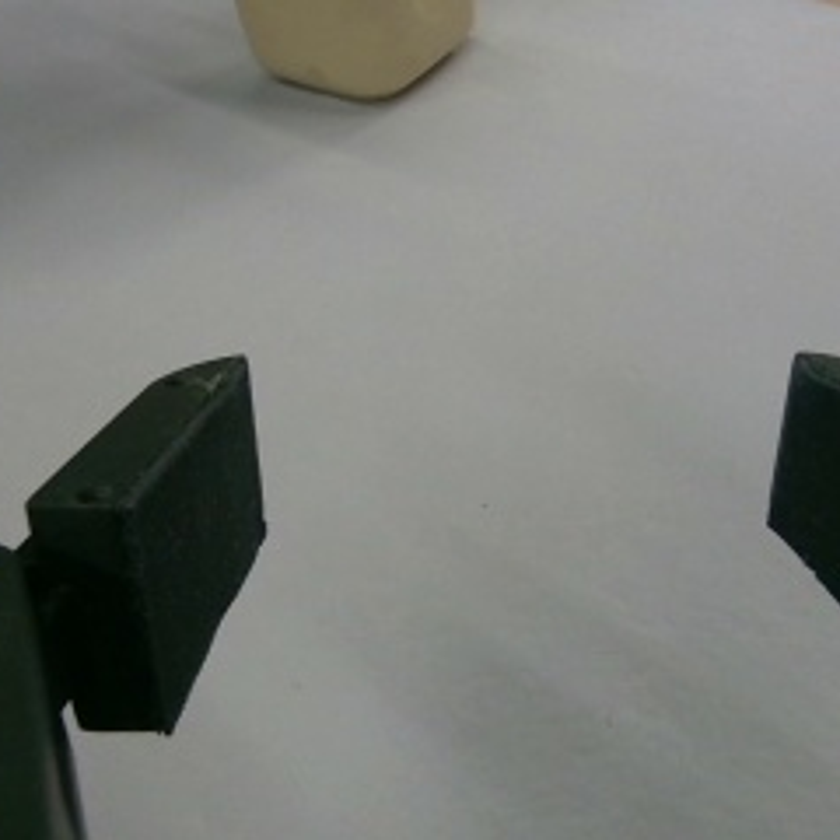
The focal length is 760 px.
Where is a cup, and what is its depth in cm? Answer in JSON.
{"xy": [358, 43], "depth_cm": 29.2}
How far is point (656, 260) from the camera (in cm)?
24.1
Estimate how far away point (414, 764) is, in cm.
15.0
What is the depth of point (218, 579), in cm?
9.0
